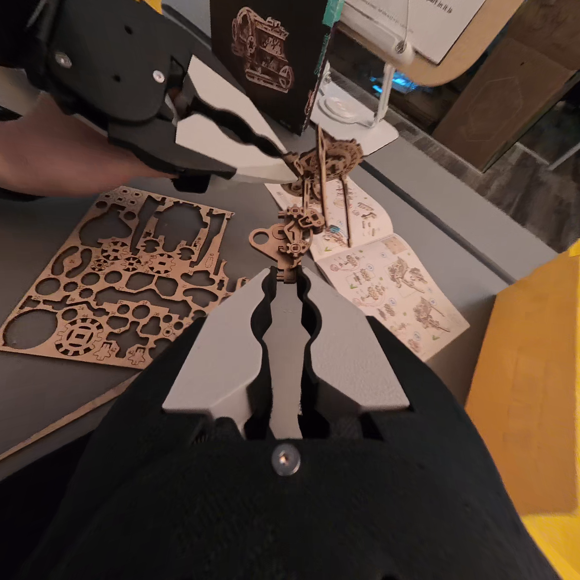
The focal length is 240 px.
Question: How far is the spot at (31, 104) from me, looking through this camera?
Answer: about 24.3cm

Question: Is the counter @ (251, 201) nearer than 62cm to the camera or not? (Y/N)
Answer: Y

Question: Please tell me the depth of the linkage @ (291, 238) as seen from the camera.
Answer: about 15.4cm

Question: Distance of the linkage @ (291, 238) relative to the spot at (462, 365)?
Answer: about 25.1cm

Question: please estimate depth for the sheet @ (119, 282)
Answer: about 21.2cm

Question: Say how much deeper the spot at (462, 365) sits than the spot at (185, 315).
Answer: about 5.3cm

